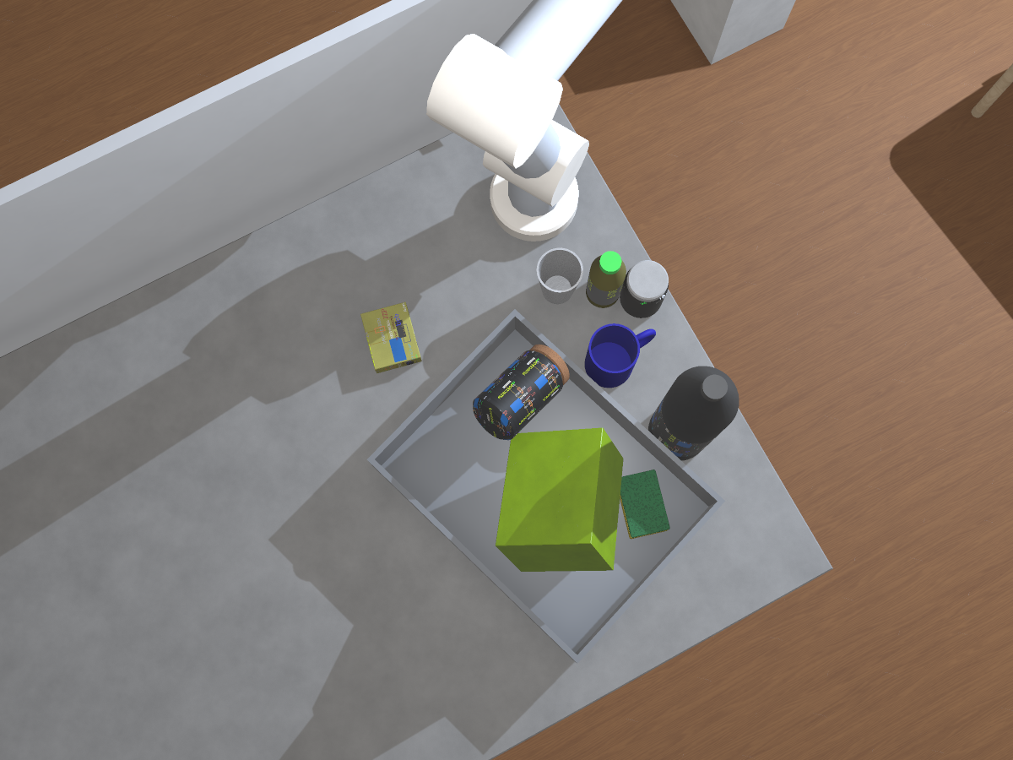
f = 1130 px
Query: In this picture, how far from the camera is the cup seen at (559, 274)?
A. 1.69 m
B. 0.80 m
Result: A. 1.69 m
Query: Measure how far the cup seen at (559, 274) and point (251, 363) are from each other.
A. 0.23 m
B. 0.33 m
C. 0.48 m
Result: C. 0.48 m
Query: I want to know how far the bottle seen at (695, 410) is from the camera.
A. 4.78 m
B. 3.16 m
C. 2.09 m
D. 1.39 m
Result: D. 1.39 m
